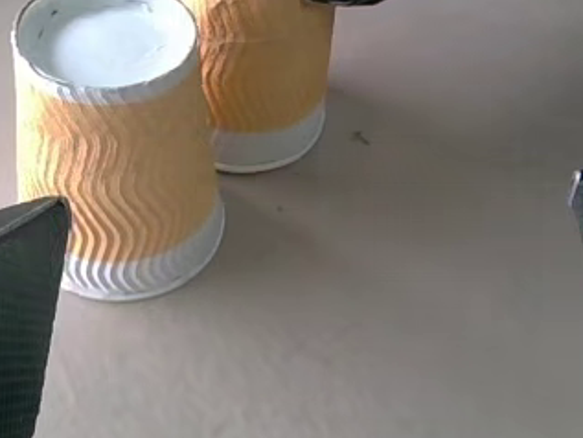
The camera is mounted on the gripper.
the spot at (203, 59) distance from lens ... 24.6 cm.
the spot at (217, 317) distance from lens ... 23.6 cm.
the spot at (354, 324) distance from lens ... 24.1 cm.
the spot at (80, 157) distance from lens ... 19.5 cm.
